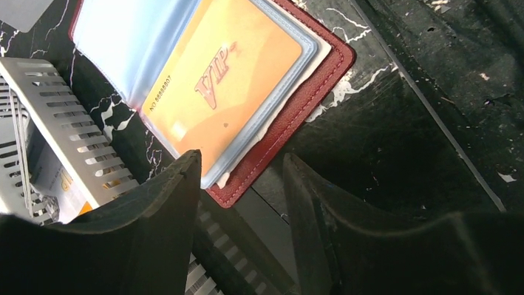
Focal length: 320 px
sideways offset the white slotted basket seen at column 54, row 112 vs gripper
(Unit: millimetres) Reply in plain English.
The lateral offset of the white slotted basket seen at column 54, row 112 from the gripper fingertips is 117 millimeters to the left.
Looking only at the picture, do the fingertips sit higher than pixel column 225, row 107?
No.
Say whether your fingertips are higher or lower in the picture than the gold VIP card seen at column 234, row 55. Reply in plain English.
In the picture, the fingertips appear lower than the gold VIP card seen at column 234, row 55.
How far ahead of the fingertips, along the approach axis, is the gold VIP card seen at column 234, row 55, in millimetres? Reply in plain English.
Along the gripper's pointing direction, the gold VIP card seen at column 234, row 55 lies ahead of the fingertips by 34 millimeters.
